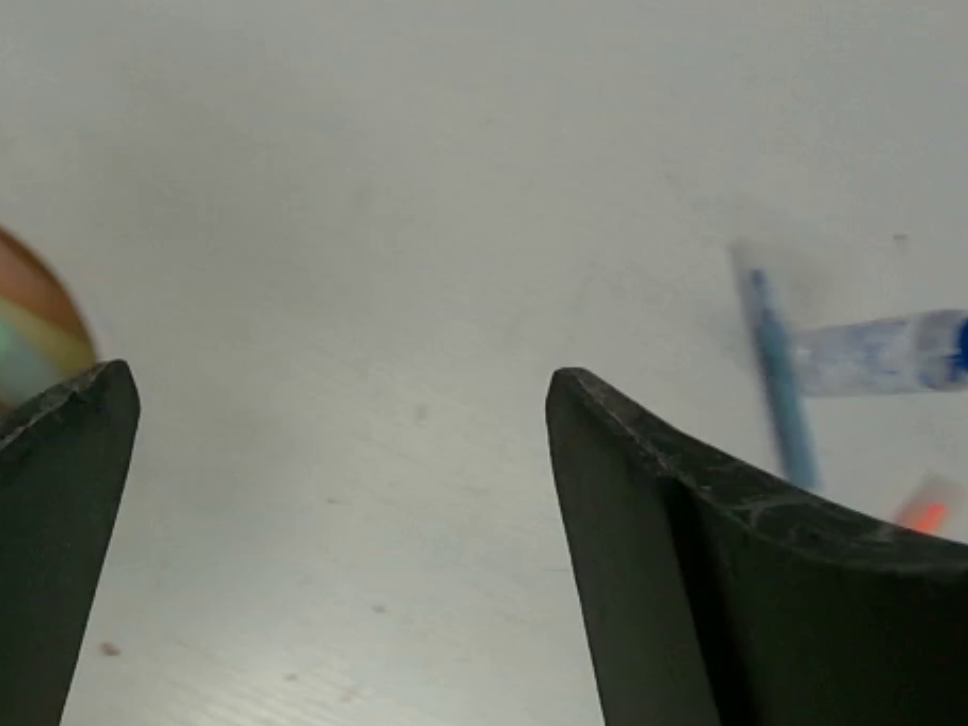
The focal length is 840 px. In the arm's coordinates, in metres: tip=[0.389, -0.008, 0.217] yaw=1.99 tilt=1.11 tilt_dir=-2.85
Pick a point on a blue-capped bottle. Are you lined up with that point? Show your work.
Blue-capped bottle: pixel (939, 351)
Going straight down, the gripper lands at: (240, 428)
Gap right in the image ≈ 0.247 m
Gap up in the image ≈ 0.027 m
Image right, in the arm's axes = (cos(yaw), sin(yaw)) = (cos(1.99), sin(1.99)) = (-0.407, 0.913)
Image up, in the arm's axes = (-sin(yaw), cos(yaw)) = (-0.913, -0.407)
Move = gap right × image right + gap up × image up = 0.247 × (-0.407, 0.913) + 0.027 × (-0.913, -0.407) = (-0.125, 0.215) m
Goal = tip + move = (0.389, -0.008) + (-0.125, 0.215) = (0.264, 0.207) m
Length of the move = √((-0.125)² + 0.215²) = 0.249 m
Lined up (within 0.02 m)? 0.249 ≥ 0.02, so no
